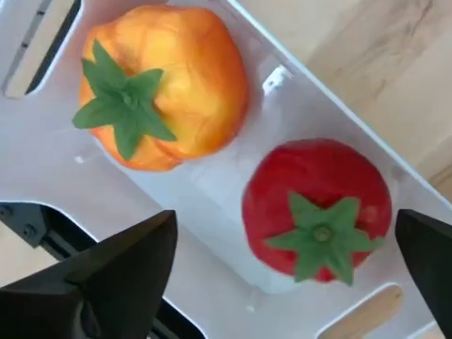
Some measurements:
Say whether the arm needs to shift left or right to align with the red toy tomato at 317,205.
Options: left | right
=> right
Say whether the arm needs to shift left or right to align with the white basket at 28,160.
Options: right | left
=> left
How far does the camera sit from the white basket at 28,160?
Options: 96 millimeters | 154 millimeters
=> 154 millimeters
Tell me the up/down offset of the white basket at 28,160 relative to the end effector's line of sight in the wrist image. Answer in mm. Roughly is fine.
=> 9 millimeters up
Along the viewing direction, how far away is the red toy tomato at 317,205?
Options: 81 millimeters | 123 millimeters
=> 123 millimeters
